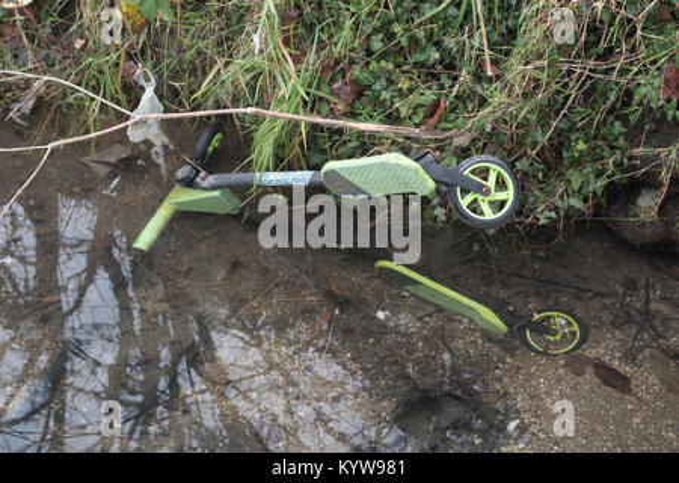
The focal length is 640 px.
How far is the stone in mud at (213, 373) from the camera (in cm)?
199.7
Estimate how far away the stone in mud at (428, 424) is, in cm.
190.0
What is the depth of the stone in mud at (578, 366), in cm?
204.5
